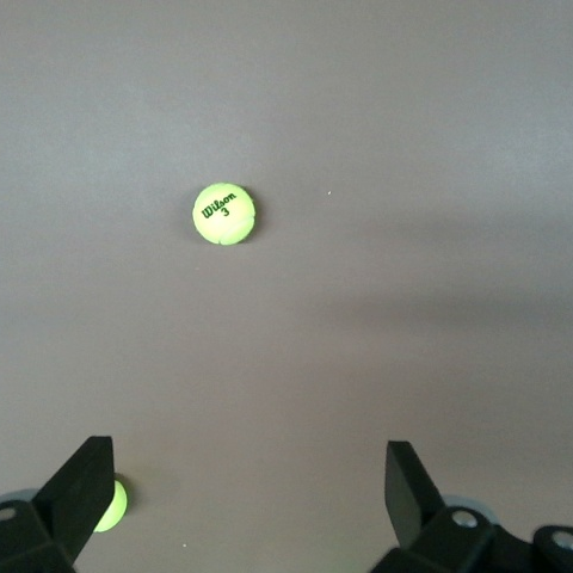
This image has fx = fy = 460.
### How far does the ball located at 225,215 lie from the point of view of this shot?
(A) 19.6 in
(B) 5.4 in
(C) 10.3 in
(A)

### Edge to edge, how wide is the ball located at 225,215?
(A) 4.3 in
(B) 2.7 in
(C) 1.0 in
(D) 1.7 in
(B)

